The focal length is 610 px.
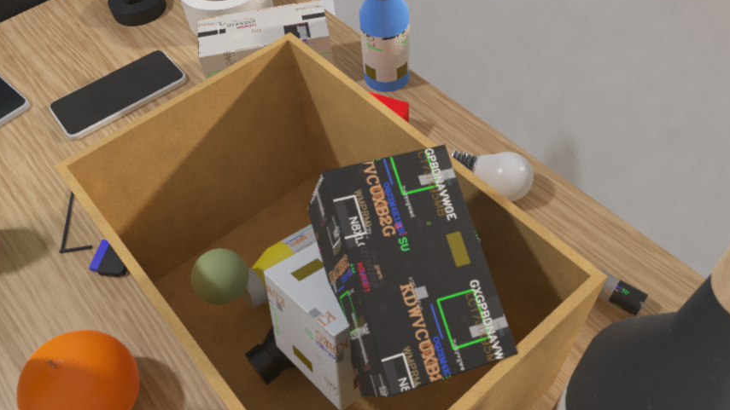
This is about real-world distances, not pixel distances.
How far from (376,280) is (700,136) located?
22.13 inches

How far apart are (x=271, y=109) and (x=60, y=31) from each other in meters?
0.438

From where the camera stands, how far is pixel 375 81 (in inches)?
26.54

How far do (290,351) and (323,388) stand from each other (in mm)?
35

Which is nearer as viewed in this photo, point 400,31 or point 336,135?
point 336,135

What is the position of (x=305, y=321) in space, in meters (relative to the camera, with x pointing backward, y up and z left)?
(-0.369, -0.070, 0.036)

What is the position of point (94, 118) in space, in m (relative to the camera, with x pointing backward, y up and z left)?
(-0.677, 0.096, 0.298)

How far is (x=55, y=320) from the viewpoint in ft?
1.772

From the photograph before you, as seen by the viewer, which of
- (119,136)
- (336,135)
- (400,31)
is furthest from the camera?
(400,31)

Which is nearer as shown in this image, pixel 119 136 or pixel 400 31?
pixel 119 136

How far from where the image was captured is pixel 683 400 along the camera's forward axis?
0.801ft

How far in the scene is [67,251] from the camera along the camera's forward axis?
0.580m

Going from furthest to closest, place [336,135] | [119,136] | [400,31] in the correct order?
[400,31] → [336,135] → [119,136]

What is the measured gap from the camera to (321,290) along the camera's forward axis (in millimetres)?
374

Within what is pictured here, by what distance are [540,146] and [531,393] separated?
1.936 feet

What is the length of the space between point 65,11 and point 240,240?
0.468 metres

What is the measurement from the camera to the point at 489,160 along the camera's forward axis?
563mm

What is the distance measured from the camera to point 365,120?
1.493 ft

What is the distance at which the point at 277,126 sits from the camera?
0.534m

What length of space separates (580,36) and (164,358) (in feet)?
1.985

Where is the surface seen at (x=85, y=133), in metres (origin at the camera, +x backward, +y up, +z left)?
(-0.669, 0.078, 0.304)

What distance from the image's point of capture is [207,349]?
0.511 meters
